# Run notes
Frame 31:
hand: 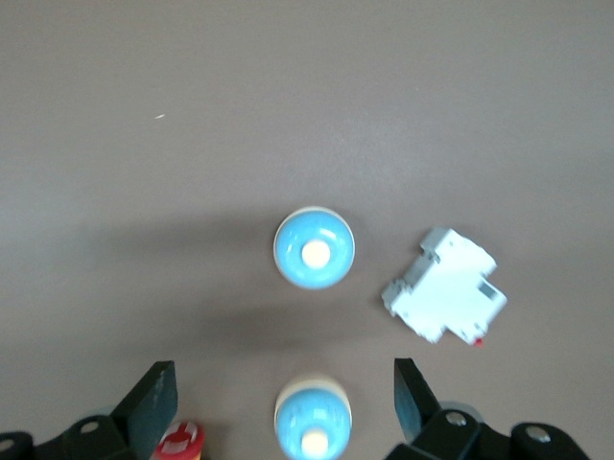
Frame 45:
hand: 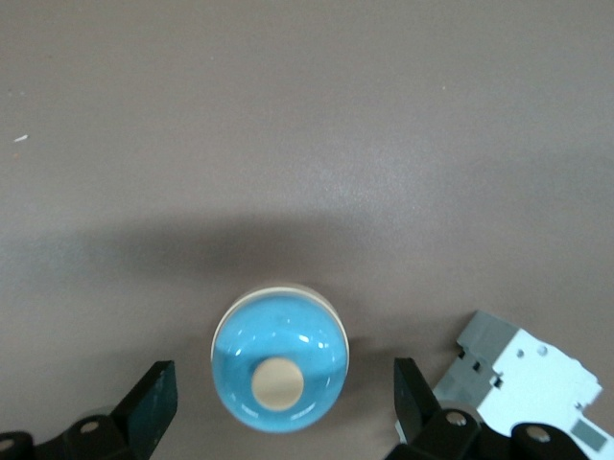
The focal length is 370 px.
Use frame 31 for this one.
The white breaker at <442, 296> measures 69 millimeters across.
